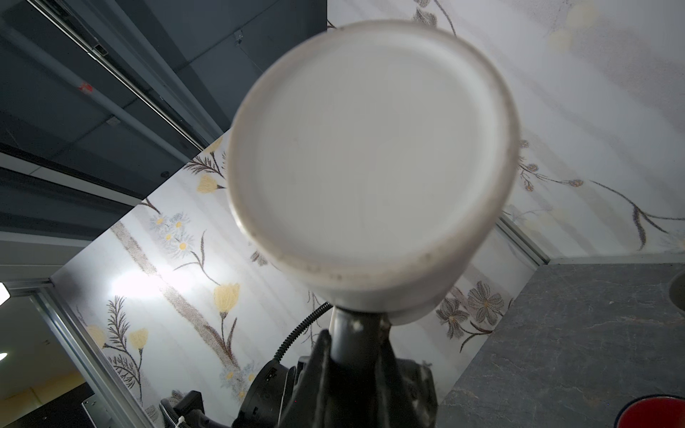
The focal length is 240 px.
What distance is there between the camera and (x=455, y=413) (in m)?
0.544

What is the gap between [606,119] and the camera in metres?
0.402

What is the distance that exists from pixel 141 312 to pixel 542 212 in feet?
3.560

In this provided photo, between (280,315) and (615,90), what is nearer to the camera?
(615,90)

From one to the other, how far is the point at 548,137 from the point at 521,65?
0.152 m

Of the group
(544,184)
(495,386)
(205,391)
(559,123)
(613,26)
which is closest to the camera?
(613,26)

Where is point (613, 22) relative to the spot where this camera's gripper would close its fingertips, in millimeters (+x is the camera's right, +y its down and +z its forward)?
(358, -285, 234)

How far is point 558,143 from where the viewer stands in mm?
485

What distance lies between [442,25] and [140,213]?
0.906 metres

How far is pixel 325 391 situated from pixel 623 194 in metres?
0.651

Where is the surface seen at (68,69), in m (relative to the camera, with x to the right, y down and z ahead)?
(-1.570, -0.706, 1.334)

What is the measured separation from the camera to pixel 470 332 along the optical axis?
0.686 m

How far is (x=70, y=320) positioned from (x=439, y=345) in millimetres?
970

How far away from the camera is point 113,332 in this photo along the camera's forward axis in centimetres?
63.2

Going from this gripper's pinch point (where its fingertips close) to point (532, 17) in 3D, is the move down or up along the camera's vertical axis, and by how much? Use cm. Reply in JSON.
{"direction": "up", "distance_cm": 33.5}

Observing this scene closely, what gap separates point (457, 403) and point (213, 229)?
0.761 meters

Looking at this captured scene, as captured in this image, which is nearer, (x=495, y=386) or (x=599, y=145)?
(x=599, y=145)

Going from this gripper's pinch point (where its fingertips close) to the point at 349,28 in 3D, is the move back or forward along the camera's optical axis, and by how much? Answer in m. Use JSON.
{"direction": "back", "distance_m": 0.029}

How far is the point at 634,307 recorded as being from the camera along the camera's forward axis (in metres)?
0.412

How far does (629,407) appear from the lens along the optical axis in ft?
0.839

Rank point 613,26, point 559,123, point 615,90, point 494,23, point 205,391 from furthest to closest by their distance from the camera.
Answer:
1. point 205,391
2. point 559,123
3. point 494,23
4. point 615,90
5. point 613,26

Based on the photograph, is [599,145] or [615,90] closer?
[615,90]

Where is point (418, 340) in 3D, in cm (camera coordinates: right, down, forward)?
(18.7, 35.3, 67.8)

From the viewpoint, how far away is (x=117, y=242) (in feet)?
2.228

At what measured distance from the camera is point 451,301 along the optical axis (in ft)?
2.317

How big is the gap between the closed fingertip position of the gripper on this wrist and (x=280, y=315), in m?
0.653

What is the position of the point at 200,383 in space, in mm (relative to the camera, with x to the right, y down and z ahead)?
(-392, 430, 622)
